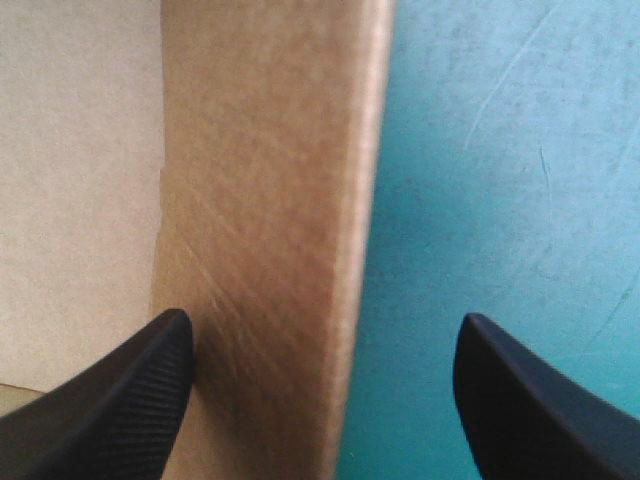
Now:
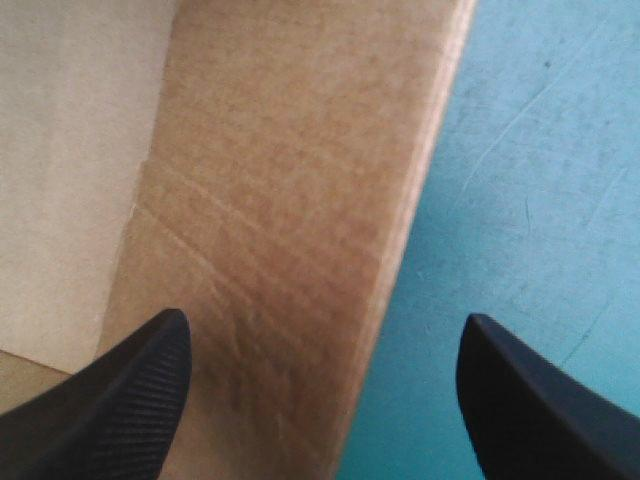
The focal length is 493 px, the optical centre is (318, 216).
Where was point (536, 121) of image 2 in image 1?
[542, 54]
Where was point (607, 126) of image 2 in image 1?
[629, 48]
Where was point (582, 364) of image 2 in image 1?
[624, 326]
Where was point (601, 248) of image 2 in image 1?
[635, 194]
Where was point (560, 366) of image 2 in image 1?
[599, 331]
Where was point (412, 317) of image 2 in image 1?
[425, 298]
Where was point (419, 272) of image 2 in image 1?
[426, 248]
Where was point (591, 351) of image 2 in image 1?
[634, 311]
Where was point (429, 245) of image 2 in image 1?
[433, 217]
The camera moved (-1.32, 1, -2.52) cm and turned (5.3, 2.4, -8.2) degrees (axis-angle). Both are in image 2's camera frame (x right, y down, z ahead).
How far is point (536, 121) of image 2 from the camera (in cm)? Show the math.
Same point in image 1: (542, 54)
Lens distortion: small
With the camera's turn undone = (542, 54) rotated by (-5.3, -2.4, 8.2) degrees = (530, 136)
Parallax in y = 136 - 121 = 15 px
Pixels from centre = 136 - 216 = -80 px
Depth = (focal length * move down - pixels from centre * move ahead) / parallax = (493 * 1 - (-80) * (-2.52)) / 15 = (493 - 201.6) / 15 = 291.4 / 15 = 19.4 cm
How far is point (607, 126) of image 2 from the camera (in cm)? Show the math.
Same point in image 1: (629, 48)
Lens distortion: small
With the camera's turn undone = (629, 48) rotated by (-5.3, -2.4, 8.2) degrees = (611, 143)
Parallax in y = 143 - 126 = 17 px
Pixels from centre = 143 - 216 = -73 px
Depth = (focal length * move down - pixels from centre * move ahead) / parallax = (493 * 1 - (-73) * (-2.52)) / 17 = (493 - 183.96) / 17 = 309.04 / 17 = 18.2 cm
